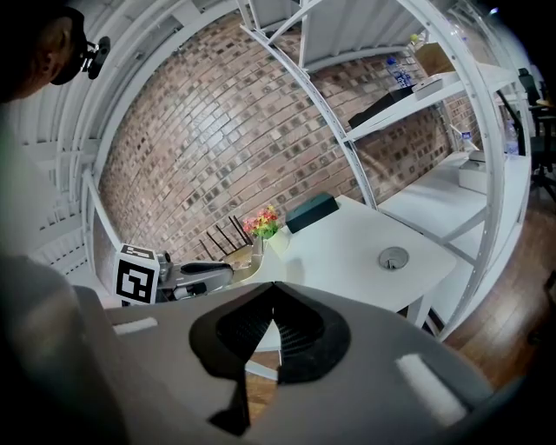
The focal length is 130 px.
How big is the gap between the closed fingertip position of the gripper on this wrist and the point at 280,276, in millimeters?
204

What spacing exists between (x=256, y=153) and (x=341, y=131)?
42.7cm

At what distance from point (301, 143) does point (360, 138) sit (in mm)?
317

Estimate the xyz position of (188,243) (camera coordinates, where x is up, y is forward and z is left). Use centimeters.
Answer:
(-18.6, 86.7, 65.2)

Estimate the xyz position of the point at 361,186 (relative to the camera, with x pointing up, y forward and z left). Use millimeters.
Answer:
(162, 579, -426)

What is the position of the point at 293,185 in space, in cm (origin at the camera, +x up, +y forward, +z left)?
(17.3, 66.8, -8.7)

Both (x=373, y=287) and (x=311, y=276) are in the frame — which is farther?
(x=311, y=276)

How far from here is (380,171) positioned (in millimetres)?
581

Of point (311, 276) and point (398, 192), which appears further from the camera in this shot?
point (398, 192)

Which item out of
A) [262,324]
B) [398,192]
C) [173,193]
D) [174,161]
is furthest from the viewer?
[173,193]

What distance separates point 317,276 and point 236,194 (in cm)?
59.6

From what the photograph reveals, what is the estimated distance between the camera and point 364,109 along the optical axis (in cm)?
48.5

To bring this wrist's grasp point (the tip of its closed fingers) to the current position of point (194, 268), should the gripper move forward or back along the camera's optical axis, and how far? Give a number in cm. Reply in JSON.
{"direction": "forward", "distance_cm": 12.0}

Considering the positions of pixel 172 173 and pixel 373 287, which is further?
pixel 172 173

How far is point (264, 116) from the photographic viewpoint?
0.56m

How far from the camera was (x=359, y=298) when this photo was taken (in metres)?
0.19

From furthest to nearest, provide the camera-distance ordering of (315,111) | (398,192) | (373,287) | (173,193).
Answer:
(173,193)
(398,192)
(315,111)
(373,287)

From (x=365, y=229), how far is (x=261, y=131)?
2.064ft

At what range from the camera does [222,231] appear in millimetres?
800

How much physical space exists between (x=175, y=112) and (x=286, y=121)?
715 millimetres

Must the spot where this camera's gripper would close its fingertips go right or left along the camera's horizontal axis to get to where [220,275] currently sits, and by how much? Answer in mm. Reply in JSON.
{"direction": "left", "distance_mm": 88}

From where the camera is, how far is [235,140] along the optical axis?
0.62 m

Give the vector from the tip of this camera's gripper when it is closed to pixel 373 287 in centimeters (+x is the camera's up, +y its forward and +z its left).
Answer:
(-7.1, 8.5, -18.3)

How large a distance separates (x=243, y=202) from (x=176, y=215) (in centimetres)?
52.8

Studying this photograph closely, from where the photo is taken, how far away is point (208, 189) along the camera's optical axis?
0.72 meters

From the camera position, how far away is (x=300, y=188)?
2.190ft

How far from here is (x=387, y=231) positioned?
0.27m
